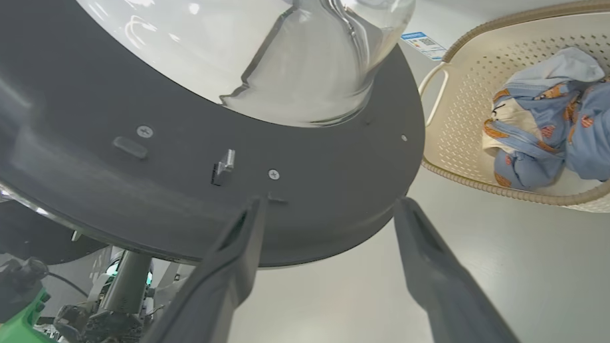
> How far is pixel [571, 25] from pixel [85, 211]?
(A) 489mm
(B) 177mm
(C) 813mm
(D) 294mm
(A)
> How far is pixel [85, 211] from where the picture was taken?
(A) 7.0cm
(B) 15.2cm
(B)
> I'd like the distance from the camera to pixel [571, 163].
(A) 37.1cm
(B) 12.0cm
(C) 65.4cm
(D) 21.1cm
(A)
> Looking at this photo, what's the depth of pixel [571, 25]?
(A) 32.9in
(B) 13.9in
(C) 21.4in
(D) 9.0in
(B)
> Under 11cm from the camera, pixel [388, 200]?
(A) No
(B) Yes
(A)
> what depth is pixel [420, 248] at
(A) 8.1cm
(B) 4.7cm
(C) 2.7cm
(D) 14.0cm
(A)
